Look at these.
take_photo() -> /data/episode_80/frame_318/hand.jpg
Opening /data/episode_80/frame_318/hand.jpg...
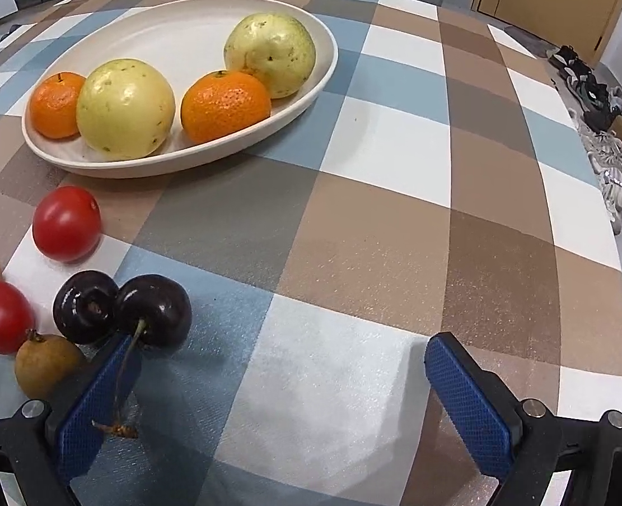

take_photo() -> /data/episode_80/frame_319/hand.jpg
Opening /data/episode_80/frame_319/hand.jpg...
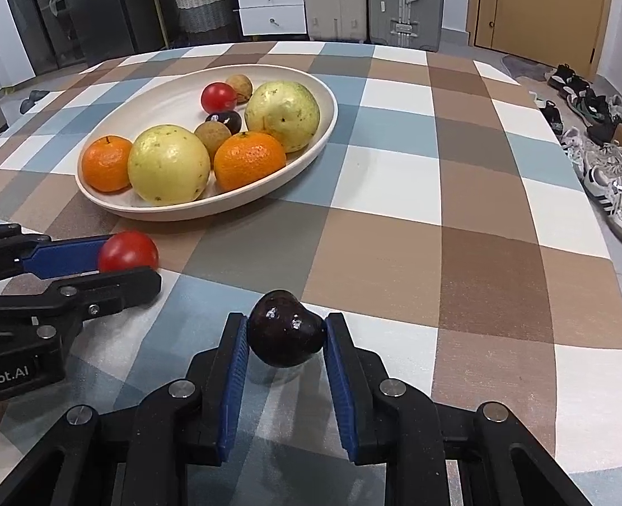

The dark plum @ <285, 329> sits 11.9 centimetres from the camera.
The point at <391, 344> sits 15.8 centimetres from the camera.
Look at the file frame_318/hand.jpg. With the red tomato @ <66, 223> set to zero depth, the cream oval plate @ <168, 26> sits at 11.3 centimetres.
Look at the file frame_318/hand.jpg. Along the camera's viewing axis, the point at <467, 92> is 22.8 centimetres out.
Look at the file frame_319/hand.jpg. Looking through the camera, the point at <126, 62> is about 46.4 centimetres away.
